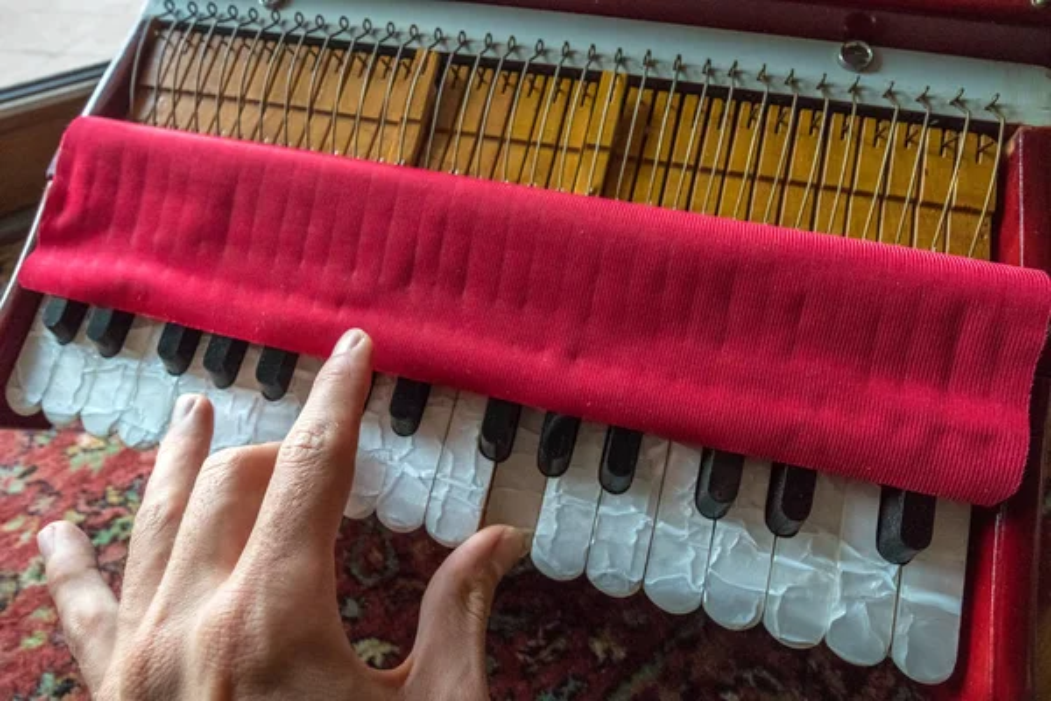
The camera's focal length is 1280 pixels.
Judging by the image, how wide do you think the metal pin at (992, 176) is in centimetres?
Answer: 0.2 cm
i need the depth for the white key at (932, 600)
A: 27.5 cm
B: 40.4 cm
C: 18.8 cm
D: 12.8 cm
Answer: B
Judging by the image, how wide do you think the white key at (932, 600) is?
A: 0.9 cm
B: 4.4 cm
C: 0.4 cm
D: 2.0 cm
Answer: D
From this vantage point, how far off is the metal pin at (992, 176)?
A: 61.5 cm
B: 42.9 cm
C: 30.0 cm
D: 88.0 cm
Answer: B
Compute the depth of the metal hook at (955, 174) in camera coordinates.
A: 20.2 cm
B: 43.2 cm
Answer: B
